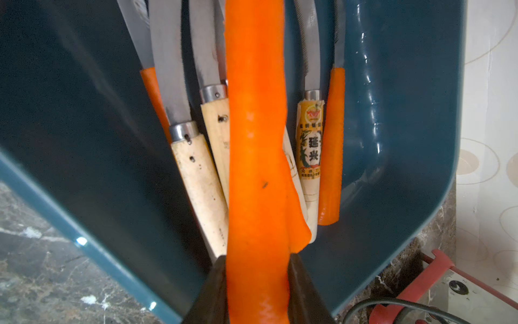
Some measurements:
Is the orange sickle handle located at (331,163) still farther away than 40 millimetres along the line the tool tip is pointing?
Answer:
yes
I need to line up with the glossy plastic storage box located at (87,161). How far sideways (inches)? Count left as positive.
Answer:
3.0
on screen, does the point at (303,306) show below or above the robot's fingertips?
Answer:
below
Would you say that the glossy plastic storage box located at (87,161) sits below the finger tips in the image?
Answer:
no
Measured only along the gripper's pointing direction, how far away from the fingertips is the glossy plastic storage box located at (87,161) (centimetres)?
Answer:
0.8
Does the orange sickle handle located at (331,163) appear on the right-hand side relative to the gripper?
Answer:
yes
